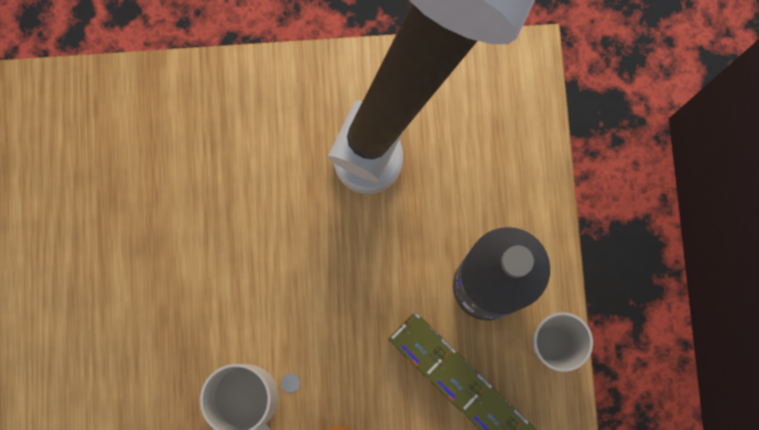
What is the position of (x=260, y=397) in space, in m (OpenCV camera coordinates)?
(-0.150, 0.229, 1.268)

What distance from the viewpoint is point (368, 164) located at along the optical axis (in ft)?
3.838

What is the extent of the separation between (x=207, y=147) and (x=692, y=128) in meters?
0.952

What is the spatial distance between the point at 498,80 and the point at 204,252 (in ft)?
1.460

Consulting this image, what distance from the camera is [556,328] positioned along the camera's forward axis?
1278 mm

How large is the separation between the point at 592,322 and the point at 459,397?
76.1 centimetres

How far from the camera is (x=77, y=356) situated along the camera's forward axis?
1281 millimetres

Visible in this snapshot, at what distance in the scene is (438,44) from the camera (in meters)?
0.664

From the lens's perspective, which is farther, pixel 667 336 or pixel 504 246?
pixel 667 336

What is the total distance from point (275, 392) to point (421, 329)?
195 millimetres

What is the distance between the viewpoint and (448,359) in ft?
4.051

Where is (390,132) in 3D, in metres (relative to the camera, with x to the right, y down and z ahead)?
(0.011, -0.081, 0.987)

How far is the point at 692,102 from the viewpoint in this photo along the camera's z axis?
72.06 inches

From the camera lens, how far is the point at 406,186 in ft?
4.299

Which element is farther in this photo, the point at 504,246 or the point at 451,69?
the point at 504,246

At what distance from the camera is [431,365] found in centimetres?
123.4

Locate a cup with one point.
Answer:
(563, 341)

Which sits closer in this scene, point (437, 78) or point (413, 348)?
point (437, 78)
